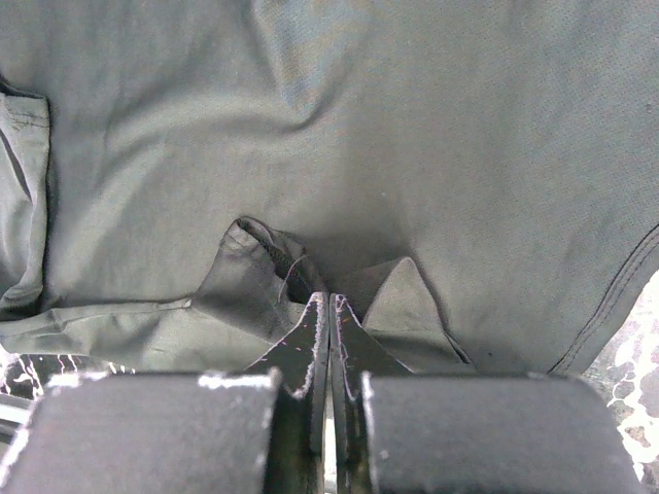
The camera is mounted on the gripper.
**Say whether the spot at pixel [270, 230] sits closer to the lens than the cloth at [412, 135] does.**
No.

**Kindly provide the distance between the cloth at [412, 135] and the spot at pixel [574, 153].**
I get 78 millimeters.

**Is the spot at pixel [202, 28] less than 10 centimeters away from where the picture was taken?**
No.

